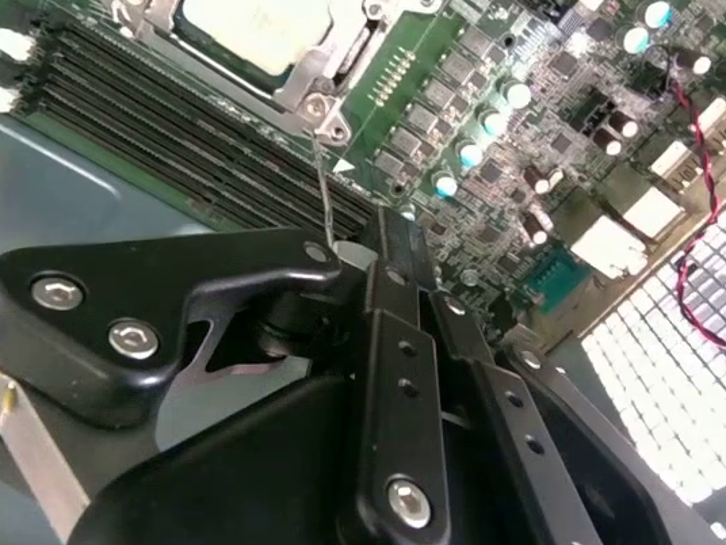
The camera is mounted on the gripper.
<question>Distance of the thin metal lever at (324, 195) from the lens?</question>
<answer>8.3 inches.</answer>
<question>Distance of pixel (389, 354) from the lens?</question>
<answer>3.4 inches.</answer>
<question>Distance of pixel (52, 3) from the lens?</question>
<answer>7.1 inches.</answer>
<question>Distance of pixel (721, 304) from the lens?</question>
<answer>6.4 inches.</answer>
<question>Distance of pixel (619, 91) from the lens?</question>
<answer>7.7 inches.</answer>
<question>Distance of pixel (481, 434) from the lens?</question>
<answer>3.4 inches.</answer>
